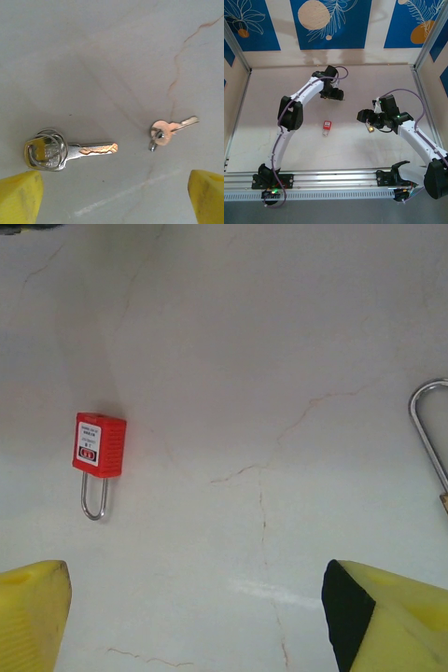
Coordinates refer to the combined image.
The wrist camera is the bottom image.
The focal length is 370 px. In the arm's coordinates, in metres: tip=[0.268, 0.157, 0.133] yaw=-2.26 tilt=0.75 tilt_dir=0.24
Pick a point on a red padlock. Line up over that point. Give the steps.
Red padlock: at (99, 448)
Where the gripper would land: (338, 504)
Gap right in the picture ≈ -0.169 m
Gap up in the picture ≈ 0.024 m
Picture right, in the arm's axes = (cos(yaw), sin(yaw)) = (cos(-2.26), sin(-2.26)) = (-0.636, -0.772)
Picture up, in the arm's axes = (-sin(yaw), cos(yaw)) = (0.772, -0.636)
Move = gap right * picture right + gap up * picture up = -0.169 * (-0.636, -0.772) + 0.024 * (0.772, -0.636) = (0.126, 0.115) m
Goal = tip + move = (0.268, 0.157) + (0.126, 0.115) = (0.394, 0.272) m
Length of the move = sqrt(0.126^2 + 0.115^2) = 0.171 m
Lined up to begin with (within 0.02 m)? 0.171 >= 0.02, so no
